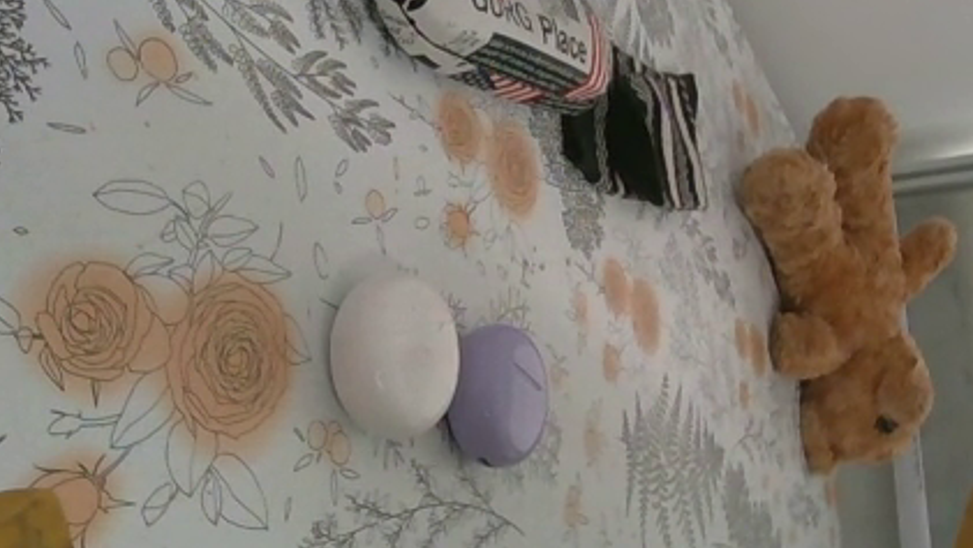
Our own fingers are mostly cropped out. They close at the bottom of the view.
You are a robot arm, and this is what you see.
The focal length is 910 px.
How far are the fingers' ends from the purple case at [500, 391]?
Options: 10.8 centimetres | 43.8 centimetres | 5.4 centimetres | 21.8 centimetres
21.8 centimetres
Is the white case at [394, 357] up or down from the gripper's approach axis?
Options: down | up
down
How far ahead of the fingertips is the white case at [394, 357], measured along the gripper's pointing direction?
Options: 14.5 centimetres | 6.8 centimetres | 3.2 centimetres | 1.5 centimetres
14.5 centimetres
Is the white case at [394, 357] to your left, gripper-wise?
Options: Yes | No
Yes
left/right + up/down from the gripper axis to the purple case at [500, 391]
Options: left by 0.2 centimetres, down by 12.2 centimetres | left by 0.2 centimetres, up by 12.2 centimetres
left by 0.2 centimetres, down by 12.2 centimetres
